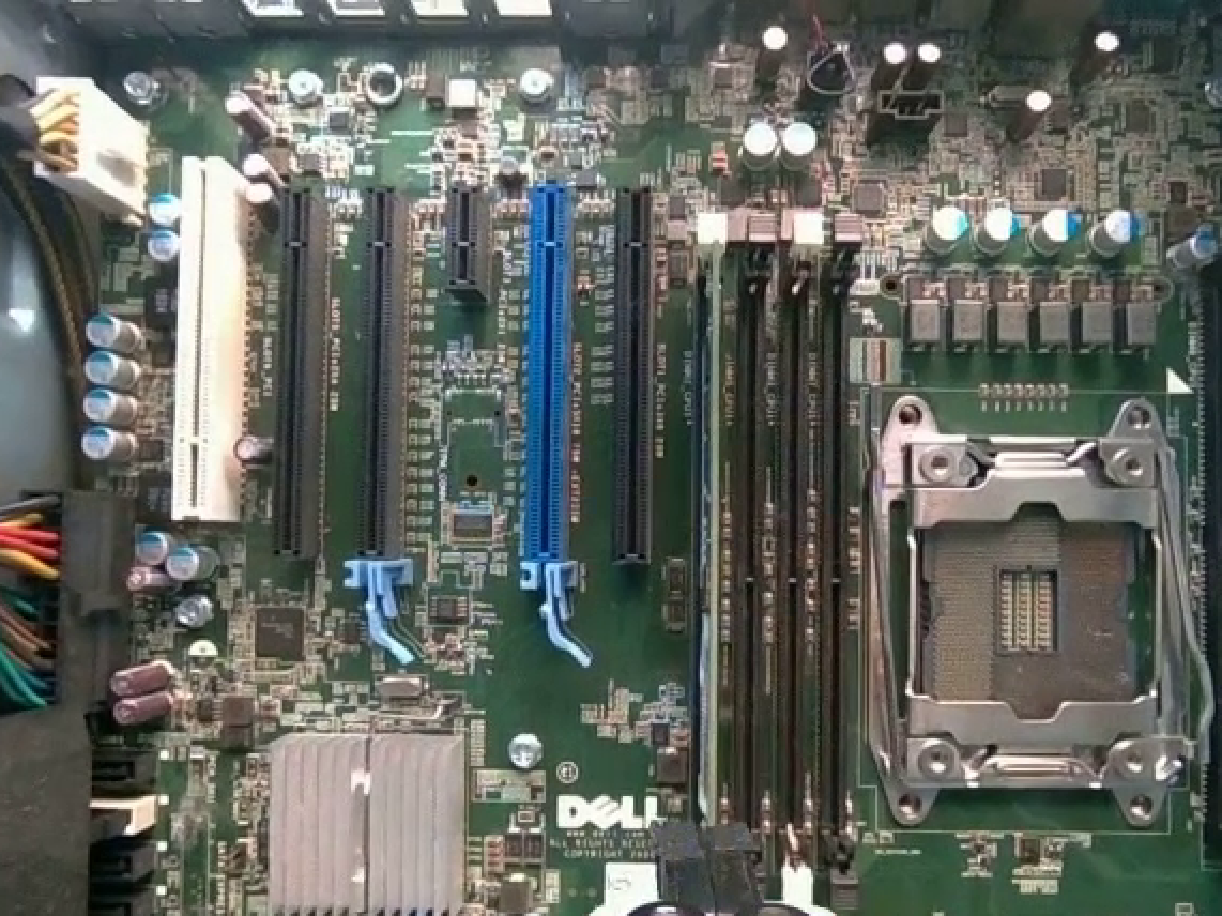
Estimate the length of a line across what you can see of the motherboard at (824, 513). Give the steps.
Physical span: about 26.3 cm
Edge pixels: (138, 513), (1210, 513)
Span in pixels = 1210 - 138 = 1072 px
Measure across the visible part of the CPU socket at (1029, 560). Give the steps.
Physical span: about 8.4 cm
Edge pixels: (1029, 437), (1029, 788)
Span in pixels = 788 - 437 = 351 px
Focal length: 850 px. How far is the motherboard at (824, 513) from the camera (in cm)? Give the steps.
Depth = focal length * physical span / span in pixels = 850 * 26.3 / 1072 = 20.9 cm
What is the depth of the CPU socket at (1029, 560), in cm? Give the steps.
Depth = focal length * physical span / span in pixels = 850 * 8.4 / 351 = 20.3 cm
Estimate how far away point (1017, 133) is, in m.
0.206
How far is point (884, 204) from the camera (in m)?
0.209
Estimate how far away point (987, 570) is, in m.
0.203
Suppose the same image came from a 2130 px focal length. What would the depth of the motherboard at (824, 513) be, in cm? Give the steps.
Depth = focal length * physical span / span in pixels = 2130 * 26.3 / 1072 = 52.3 cm
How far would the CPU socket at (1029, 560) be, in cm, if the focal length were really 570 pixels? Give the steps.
Depth = focal length * physical span / span in pixels = 570 * 8.4 / 351 = 13.6 cm
